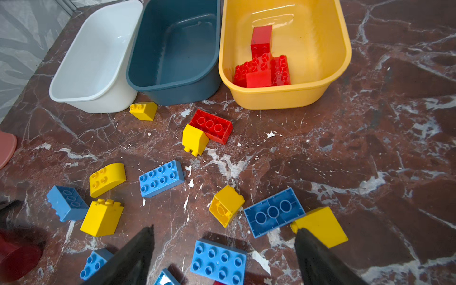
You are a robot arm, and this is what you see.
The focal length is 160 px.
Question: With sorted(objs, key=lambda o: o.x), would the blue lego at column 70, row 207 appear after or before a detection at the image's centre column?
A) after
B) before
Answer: B

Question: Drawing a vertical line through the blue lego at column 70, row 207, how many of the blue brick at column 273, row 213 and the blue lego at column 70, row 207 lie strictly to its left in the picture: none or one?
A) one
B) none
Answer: B

